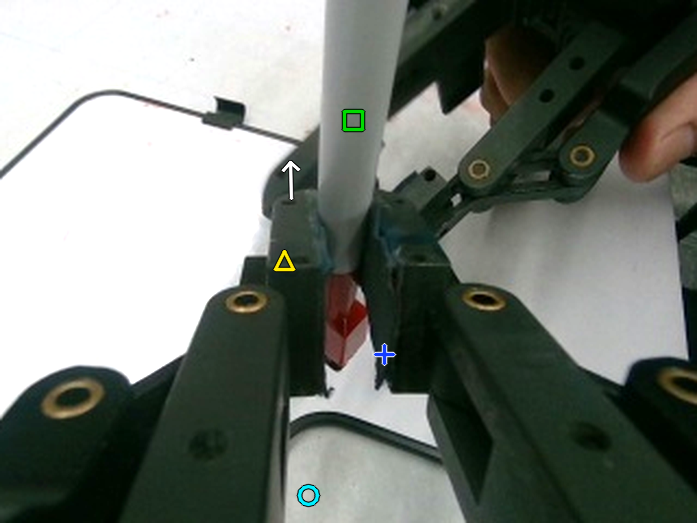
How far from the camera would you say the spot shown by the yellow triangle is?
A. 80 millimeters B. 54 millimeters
A
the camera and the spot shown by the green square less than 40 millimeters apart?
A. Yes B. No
B
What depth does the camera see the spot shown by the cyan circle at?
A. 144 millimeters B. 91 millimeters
A
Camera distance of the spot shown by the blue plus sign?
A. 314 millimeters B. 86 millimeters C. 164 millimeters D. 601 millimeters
B
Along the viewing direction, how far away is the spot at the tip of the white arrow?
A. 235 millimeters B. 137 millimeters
B
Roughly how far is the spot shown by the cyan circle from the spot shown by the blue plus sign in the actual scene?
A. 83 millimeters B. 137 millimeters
A
